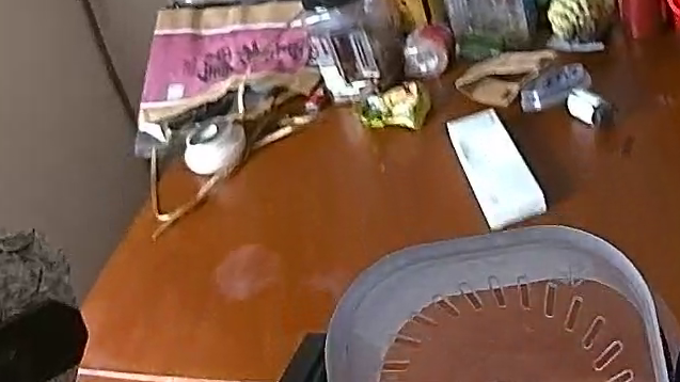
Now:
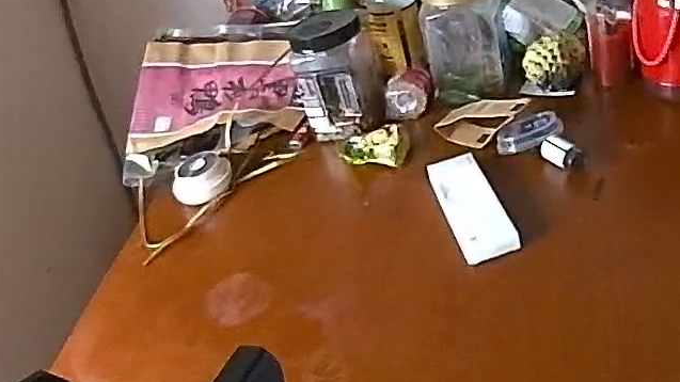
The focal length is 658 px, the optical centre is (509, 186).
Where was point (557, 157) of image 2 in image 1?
[585, 113]
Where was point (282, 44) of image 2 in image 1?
[296, 5]
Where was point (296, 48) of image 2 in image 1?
[309, 7]
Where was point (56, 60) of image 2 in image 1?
[71, 36]
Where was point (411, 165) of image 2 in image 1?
[431, 126]
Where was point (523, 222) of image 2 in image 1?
[549, 182]
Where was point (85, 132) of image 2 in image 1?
[101, 110]
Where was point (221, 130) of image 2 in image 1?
[234, 95]
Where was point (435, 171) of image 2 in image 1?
[455, 130]
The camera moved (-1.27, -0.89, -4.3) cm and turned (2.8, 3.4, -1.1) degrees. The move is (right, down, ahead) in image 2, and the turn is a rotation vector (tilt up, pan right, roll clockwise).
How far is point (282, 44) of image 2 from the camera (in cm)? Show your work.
Match in image 1: (296, 5)
Lens distortion: too large to triangulate
Depth ≈ 86.4 cm
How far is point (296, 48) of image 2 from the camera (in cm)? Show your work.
Match in image 1: (309, 7)
Lens distortion: too large to triangulate
Depth ≈ 73.3 cm
